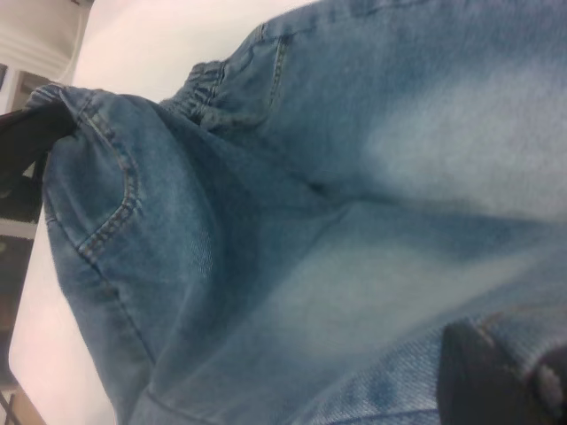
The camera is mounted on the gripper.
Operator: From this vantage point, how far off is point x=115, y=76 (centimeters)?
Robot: 79.3
